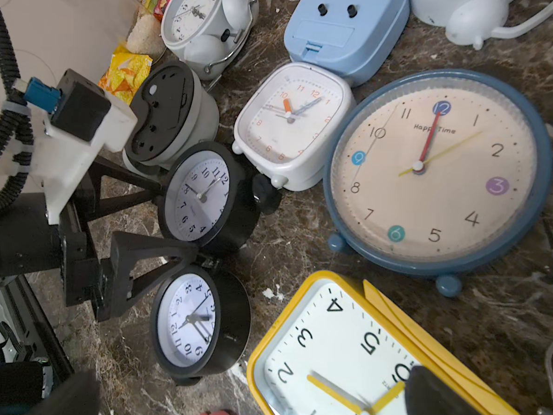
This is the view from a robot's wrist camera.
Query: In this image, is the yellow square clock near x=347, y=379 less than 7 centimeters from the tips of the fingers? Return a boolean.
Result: False
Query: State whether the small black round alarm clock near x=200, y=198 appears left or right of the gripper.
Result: Left
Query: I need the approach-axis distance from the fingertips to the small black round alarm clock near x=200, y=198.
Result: Approx. 21.4 centimeters
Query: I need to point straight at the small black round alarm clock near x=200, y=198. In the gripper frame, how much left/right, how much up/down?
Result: Left: 5.2 centimeters, then down: 4.2 centimeters
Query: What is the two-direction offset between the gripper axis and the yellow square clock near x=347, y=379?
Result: Right: 5.8 centimeters, then down: 8.7 centimeters
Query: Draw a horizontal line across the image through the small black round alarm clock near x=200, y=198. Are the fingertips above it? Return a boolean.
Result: False
